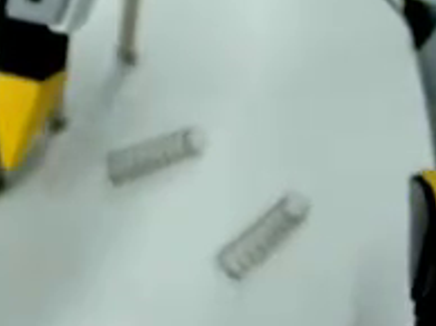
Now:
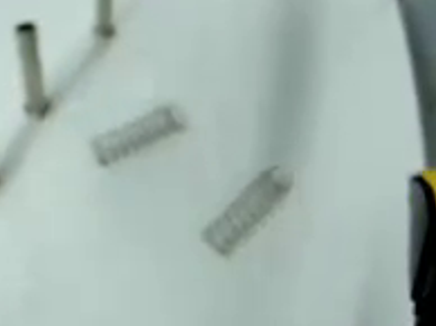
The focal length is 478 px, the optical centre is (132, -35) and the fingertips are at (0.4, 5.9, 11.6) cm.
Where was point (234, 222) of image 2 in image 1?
[248, 249]
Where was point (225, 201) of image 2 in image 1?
[239, 227]
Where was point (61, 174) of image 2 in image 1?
[74, 187]
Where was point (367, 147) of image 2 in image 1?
[379, 181]
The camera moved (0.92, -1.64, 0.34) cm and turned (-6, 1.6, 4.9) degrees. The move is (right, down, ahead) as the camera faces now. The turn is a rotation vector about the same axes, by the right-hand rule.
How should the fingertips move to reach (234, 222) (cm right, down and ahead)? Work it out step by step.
In image 1: (248, 249)
Lens distortion: too large to triangulate
Depth by eye ~ 19.6 cm
Right of the camera ~ 4.8 cm
Down from the camera ~ 12.0 cm
From the fingertips = (right, down, depth) - fingertips = (4.8, 12.0, 19.6) - (0.4, 5.9, 11.6) = (4.4, 6.1, 8.0) cm
Is that point where the fingertips would close? no
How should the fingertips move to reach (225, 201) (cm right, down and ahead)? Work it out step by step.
In image 1: (239, 227)
Lens distortion: too large to triangulate
Depth by eye ~ 20.8 cm
Right of the camera ~ 4.5 cm
Down from the camera ~ 11.4 cm
From the fingertips = (right, down, depth) - fingertips = (4.5, 11.4, 20.8) - (0.4, 5.9, 11.6) = (4.1, 5.5, 9.2) cm
Is that point where the fingertips would close? no
